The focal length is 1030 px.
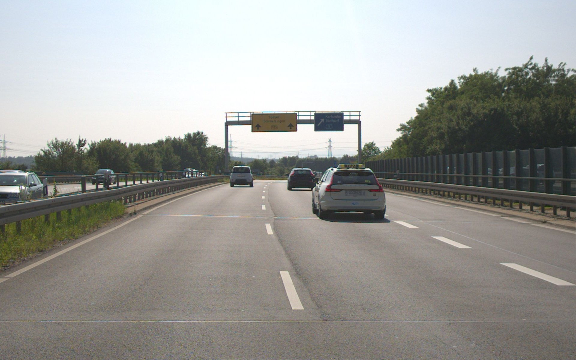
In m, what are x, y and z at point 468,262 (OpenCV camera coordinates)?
(2.96, 1.38, 16.70)

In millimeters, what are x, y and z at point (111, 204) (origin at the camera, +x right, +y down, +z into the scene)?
(-4891, 771, 28832)

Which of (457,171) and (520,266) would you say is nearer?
(520,266)

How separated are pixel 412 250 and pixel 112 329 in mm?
10181

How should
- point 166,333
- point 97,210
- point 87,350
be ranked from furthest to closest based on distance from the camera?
point 97,210 > point 166,333 > point 87,350

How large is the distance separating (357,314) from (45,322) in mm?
3114

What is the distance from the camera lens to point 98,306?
1096cm

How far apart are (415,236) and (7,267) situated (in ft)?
35.0

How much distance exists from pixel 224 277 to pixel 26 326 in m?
4.39

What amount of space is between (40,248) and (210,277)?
4.93 meters

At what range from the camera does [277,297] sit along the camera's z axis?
11888 mm

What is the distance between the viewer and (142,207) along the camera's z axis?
32.8 m

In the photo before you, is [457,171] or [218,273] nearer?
[218,273]

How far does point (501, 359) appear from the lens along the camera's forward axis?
324 inches

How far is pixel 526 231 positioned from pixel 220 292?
14.1 m

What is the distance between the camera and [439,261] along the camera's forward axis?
16796 millimetres

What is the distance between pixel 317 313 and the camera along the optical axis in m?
10.6

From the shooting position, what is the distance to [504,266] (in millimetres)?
16120

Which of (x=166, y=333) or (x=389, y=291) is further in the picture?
(x=389, y=291)

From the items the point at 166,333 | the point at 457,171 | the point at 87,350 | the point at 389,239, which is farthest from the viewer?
the point at 457,171

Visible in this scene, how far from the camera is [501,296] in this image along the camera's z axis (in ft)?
40.4

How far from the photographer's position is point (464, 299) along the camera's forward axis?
1192 cm

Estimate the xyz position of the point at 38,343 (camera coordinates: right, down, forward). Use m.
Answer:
(-2.11, 1.41, 8.78)
